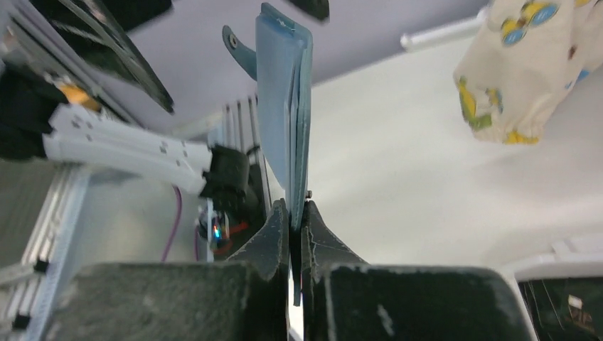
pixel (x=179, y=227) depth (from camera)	599 mm
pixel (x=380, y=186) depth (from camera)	519 mm
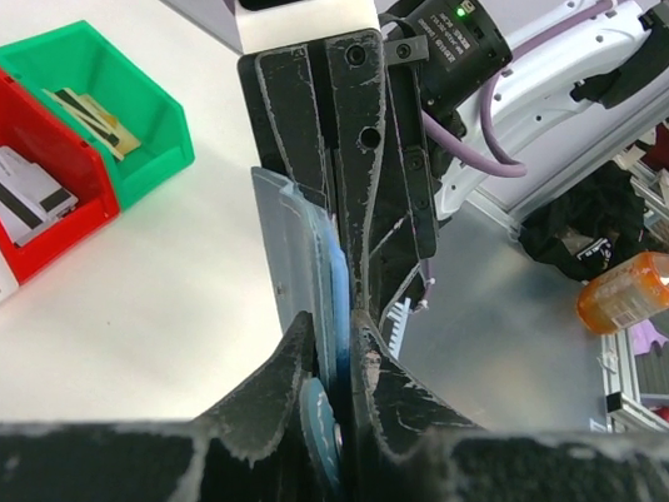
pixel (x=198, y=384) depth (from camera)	518 mm
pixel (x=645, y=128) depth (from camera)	795 mm
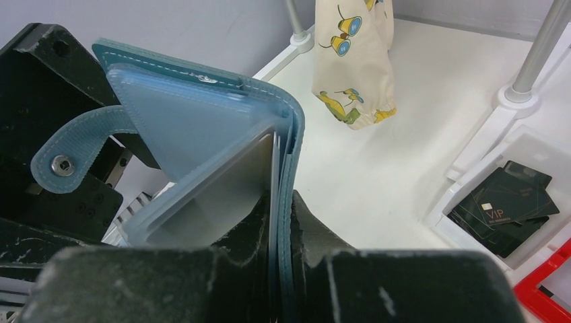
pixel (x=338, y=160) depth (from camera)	549 mm
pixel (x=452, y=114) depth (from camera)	517 mm
